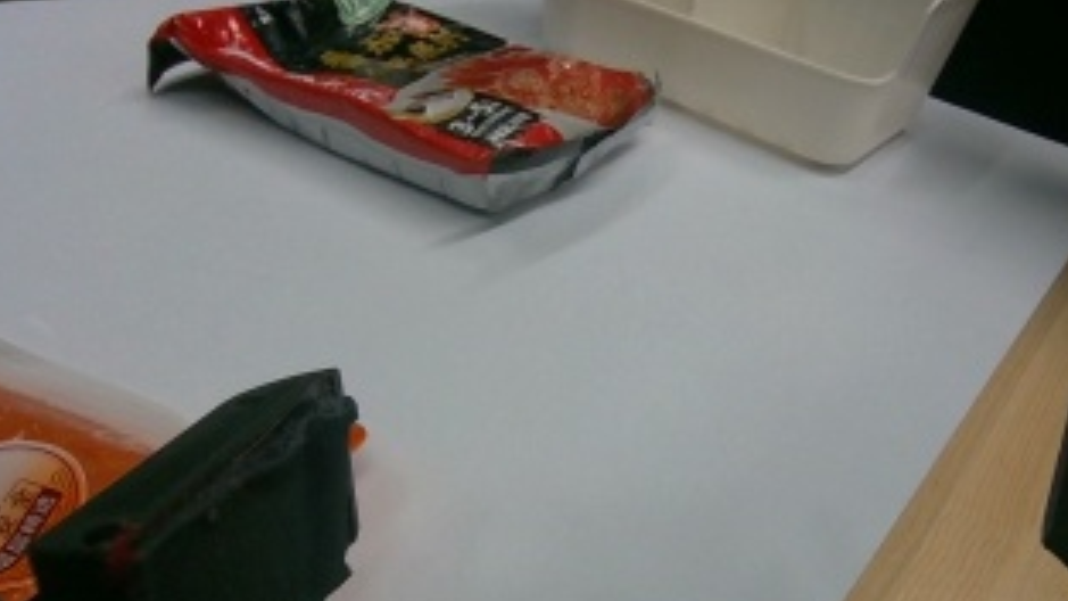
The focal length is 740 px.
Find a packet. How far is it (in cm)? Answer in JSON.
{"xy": [469, 114], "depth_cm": 28.8}
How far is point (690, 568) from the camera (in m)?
0.191
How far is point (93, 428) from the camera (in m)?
0.186
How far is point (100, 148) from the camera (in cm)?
29.3
